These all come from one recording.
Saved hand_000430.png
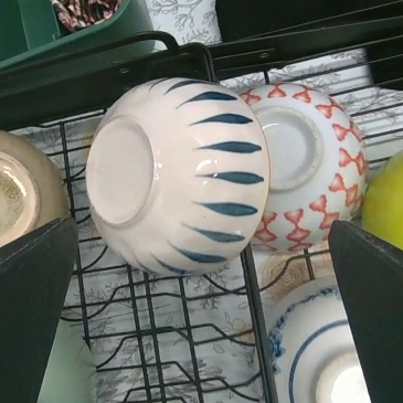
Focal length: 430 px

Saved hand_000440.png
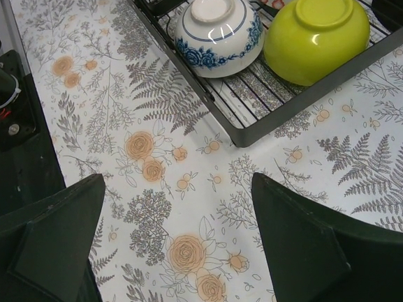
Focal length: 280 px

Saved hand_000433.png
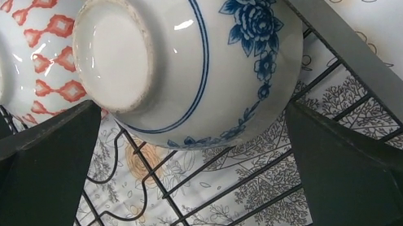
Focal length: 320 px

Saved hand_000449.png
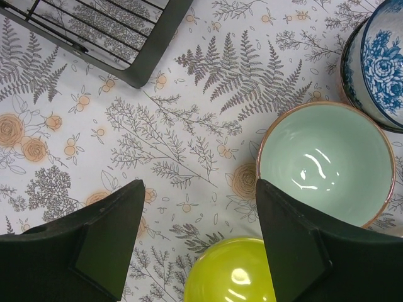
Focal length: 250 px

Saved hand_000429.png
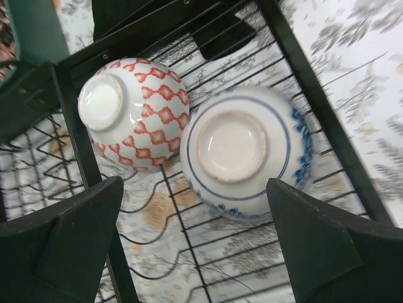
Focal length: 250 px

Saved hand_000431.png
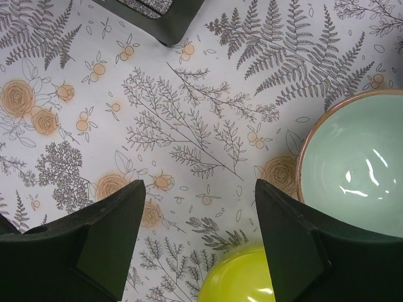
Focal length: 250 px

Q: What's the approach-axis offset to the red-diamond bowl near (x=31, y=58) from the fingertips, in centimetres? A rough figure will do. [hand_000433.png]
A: approximately 4 centimeters
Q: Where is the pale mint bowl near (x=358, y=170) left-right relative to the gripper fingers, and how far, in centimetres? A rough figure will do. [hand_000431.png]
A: right: 14 centimeters
